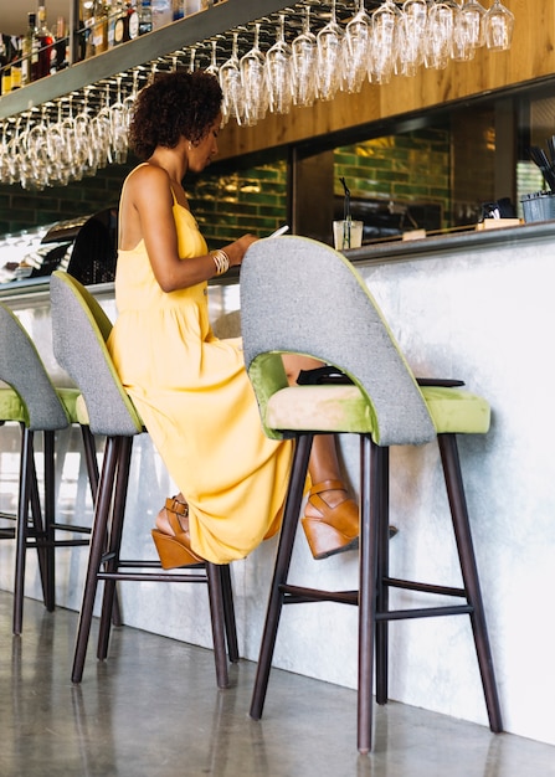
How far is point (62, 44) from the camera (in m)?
5.25
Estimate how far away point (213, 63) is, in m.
4.16
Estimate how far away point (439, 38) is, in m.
3.46
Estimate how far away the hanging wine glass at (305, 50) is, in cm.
370.9
